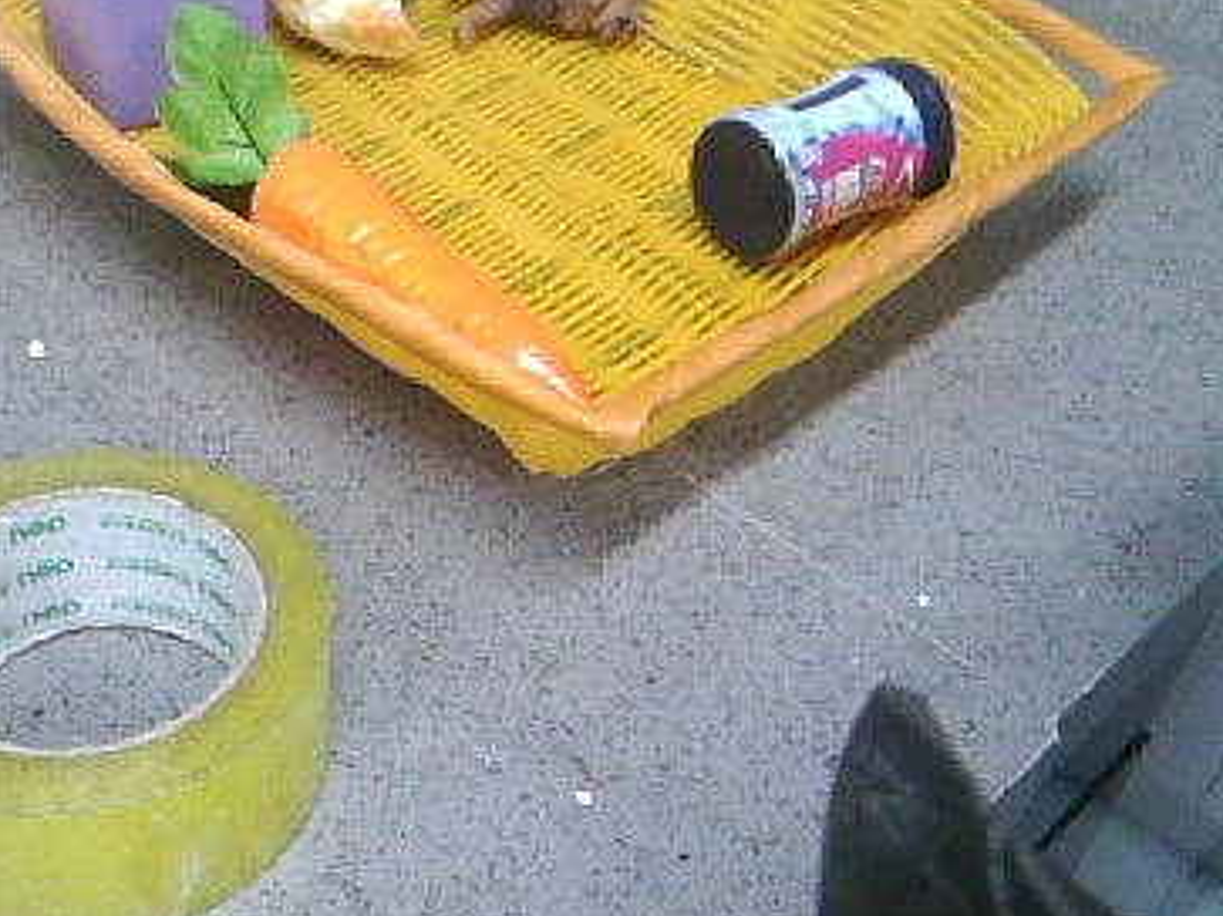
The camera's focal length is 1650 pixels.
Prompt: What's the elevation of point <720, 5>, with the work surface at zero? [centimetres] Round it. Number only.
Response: 3

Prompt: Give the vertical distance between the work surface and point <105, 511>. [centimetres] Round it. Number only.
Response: 4

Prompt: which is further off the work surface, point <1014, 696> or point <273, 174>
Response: point <273, 174>

